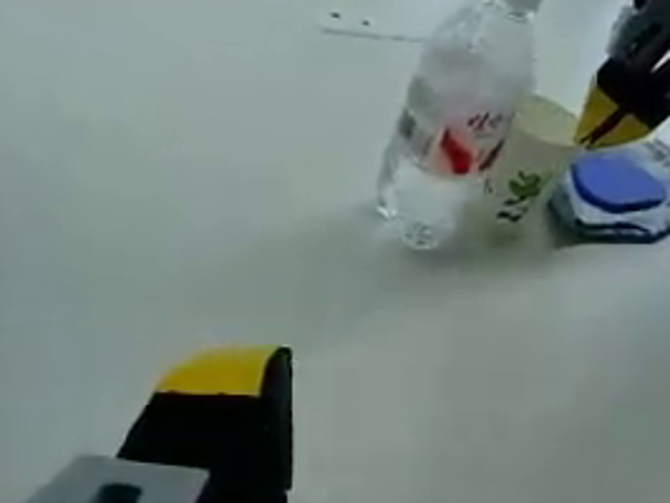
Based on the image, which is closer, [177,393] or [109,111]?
[177,393]

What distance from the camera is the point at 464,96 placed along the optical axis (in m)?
0.248

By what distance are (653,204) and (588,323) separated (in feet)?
0.598

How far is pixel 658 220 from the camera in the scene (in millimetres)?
396

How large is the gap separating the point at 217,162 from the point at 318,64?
17.3 centimetres

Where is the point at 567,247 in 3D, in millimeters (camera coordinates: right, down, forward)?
(165, 1, 355)

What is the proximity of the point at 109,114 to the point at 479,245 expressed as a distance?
26.8 centimetres

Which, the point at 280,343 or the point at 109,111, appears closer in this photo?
the point at 280,343

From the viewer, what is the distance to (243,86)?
403 millimetres

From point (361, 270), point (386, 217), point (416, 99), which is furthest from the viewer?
point (386, 217)

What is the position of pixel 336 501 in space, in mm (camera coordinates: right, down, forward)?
(-7, 106, 209)

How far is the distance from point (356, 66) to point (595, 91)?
244mm

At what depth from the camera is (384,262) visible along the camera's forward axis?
313 mm

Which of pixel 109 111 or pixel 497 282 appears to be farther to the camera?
pixel 109 111

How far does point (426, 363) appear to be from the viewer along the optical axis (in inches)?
10.55

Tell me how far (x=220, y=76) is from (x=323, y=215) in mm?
160

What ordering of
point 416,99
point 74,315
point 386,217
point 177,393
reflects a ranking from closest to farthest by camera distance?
point 177,393 → point 74,315 → point 416,99 → point 386,217

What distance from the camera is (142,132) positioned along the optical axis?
33.7 cm

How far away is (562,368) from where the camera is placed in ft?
0.914

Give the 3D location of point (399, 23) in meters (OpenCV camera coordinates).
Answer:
(0.068, -0.262, 0.572)

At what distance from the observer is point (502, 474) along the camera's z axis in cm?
22.8

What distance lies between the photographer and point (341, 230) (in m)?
0.323

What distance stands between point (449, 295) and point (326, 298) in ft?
0.240
